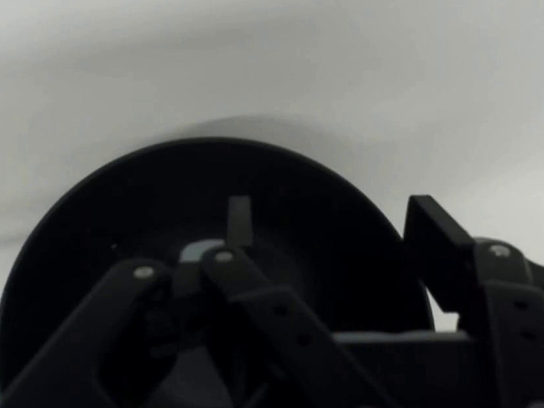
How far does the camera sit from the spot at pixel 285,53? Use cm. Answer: ~22.9 centimeters.
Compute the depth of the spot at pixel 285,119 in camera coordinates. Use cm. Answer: ~23.3 centimeters.
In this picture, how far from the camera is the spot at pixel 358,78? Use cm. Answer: ~23.4 centimeters.
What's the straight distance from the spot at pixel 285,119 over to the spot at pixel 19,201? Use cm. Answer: ~13.4 centimeters.
